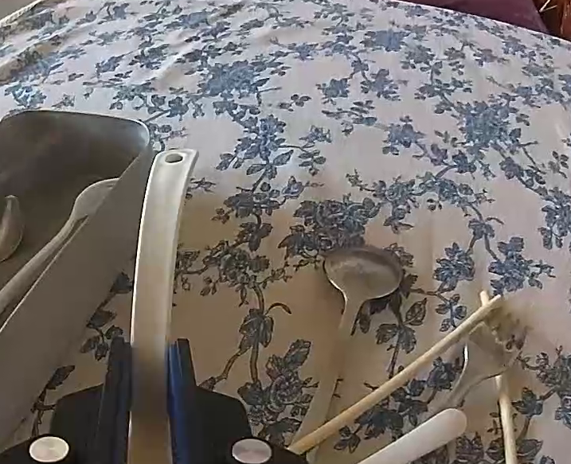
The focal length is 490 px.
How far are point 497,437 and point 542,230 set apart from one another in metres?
0.154

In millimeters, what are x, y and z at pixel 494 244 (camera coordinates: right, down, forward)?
(135, 8, 293)

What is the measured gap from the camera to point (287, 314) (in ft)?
0.824

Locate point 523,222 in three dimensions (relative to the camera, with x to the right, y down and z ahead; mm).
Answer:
(166, -7, 309)

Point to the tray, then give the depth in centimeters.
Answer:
(24,399), 19.5 centimeters

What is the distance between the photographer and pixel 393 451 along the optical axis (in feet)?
0.638

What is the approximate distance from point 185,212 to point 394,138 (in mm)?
168

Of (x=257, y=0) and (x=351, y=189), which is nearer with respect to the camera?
(x=351, y=189)

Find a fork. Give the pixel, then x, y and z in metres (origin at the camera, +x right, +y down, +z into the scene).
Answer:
(481, 360), at (0.103, 0.062, 0.231)

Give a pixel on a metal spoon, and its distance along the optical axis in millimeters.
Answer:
[357,276], 269 millimeters

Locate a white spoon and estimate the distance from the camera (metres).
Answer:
(405, 451), 0.194 metres

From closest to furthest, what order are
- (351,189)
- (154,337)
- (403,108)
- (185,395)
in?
(185,395) → (154,337) → (351,189) → (403,108)

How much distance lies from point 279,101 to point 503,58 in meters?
0.287

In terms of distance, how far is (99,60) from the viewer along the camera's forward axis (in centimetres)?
47.6

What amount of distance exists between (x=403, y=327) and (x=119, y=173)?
204 millimetres

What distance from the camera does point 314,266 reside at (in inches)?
10.80

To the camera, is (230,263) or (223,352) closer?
(223,352)

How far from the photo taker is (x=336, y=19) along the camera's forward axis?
1.799ft

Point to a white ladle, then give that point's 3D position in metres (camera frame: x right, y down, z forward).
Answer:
(154, 272), at (-0.034, 0.011, 0.124)

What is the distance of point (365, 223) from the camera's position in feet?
0.993

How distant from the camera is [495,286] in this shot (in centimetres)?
27.0

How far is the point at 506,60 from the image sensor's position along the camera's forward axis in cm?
49.1
